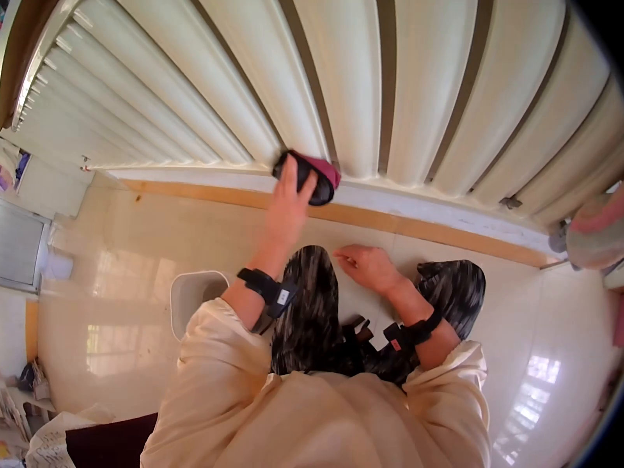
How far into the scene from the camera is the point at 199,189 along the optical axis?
2.965 ft

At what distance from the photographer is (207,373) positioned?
0.257 m

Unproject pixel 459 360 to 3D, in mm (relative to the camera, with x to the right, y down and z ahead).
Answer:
(242, 196, 291)

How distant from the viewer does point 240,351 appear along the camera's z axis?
0.317 m

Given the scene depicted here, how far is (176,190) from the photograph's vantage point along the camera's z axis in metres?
0.971

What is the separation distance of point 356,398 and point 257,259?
0.285 meters

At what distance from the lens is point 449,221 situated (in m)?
0.629

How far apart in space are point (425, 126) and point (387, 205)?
442 mm

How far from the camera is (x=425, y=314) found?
1.132ft

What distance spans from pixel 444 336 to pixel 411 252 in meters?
0.586

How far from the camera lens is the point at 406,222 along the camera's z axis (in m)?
0.795

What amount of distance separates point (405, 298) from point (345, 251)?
5.64 inches

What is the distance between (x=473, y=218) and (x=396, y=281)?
0.404m

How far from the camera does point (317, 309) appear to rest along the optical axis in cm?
54.0

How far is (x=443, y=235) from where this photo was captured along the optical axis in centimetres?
76.8

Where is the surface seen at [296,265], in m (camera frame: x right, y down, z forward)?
(-0.037, 0.080, 0.602)

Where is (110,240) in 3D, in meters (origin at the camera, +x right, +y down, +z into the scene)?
(-1.606, 0.046, 1.429)

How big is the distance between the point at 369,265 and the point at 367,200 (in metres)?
0.346

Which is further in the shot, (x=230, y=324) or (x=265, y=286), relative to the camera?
(x=265, y=286)
